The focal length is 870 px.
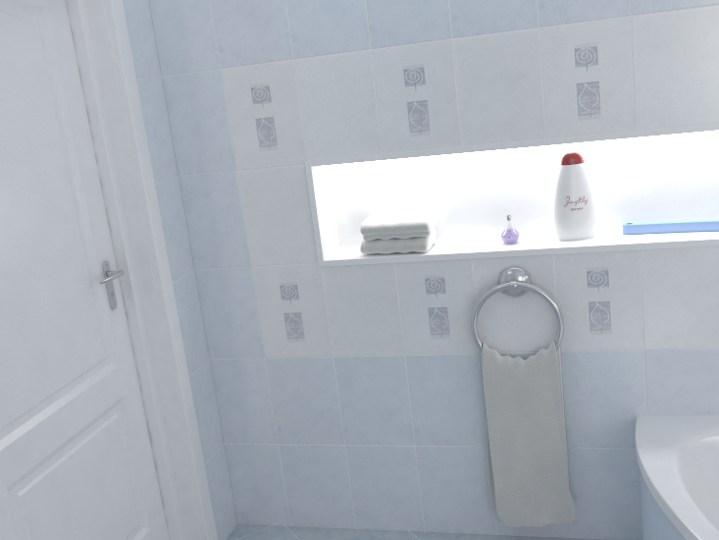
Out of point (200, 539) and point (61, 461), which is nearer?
point (61, 461)

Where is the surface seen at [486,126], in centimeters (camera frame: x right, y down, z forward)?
(38, -44, 266)

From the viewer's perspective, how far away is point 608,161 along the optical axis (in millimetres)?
2778

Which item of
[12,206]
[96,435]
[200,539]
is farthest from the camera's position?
[200,539]

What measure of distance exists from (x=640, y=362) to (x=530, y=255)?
0.48 m

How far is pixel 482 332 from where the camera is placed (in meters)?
2.83

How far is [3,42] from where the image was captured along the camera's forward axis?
2294 millimetres

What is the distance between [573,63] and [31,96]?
154cm

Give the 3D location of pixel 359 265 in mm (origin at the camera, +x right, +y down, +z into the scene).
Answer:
(0, -14, 2879)

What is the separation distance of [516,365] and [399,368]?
40cm

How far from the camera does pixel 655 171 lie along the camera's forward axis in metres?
2.75

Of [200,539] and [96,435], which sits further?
[200,539]

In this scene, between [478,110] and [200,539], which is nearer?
[478,110]

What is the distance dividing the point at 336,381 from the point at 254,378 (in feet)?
1.01

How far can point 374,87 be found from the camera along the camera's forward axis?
2712 mm

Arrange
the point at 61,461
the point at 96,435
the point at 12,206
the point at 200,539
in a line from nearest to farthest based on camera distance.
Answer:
1. the point at 12,206
2. the point at 61,461
3. the point at 96,435
4. the point at 200,539

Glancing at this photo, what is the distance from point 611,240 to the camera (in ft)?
8.89

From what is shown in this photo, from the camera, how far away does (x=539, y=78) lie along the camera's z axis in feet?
8.46

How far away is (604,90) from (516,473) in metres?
1.24

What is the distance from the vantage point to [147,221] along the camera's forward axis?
2733 millimetres

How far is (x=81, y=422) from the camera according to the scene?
2.54 meters

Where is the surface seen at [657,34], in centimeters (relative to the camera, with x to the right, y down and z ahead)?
(84, -66, 247)

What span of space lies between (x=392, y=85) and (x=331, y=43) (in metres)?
0.23
